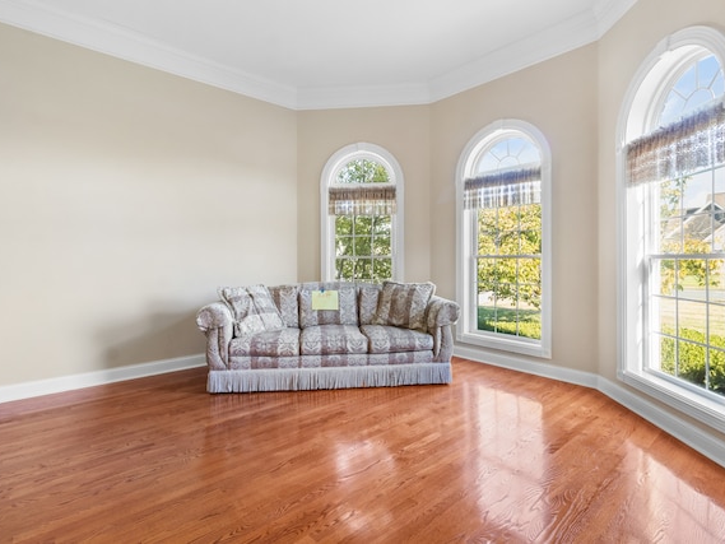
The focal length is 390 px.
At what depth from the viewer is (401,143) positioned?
4683 mm

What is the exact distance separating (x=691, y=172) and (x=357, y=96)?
11.1 feet

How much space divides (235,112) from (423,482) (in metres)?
4.08

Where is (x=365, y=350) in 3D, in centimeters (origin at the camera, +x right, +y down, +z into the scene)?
(2, 70, 342)

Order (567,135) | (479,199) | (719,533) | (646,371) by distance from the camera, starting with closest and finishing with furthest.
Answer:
1. (719,533)
2. (646,371)
3. (567,135)
4. (479,199)

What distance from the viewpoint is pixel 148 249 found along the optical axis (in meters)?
3.67

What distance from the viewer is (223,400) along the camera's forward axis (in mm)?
3046

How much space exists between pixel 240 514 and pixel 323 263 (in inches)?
131

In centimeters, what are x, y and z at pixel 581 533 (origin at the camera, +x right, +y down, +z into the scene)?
(90, 107, 162)

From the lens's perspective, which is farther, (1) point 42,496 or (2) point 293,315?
(2) point 293,315

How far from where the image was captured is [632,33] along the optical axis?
9.74 ft

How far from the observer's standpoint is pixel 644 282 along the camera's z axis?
3037 mm

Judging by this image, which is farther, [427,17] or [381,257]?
[381,257]

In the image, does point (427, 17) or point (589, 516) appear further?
point (427, 17)

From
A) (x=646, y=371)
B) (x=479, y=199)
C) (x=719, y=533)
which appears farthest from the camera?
(x=479, y=199)

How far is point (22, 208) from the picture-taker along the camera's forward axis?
300 centimetres

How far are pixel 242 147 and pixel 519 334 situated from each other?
3.66 metres

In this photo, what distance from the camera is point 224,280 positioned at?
4.23 metres

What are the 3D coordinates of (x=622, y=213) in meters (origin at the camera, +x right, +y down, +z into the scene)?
(2.02, -0.46, 3.08)

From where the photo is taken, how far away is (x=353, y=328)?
12.6ft

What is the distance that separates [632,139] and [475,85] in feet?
5.90

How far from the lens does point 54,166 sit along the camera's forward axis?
3.15 meters

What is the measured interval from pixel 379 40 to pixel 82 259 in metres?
3.39
